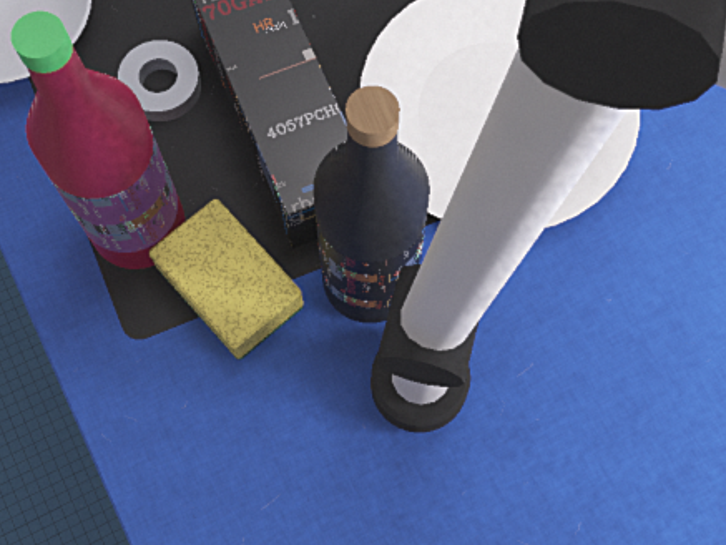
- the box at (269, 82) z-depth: 88.8 cm
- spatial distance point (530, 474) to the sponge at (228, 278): 27.4 cm
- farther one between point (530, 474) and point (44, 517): point (44, 517)
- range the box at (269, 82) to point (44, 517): 103.4 cm
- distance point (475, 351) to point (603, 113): 53.9 cm
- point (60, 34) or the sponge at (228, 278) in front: point (60, 34)
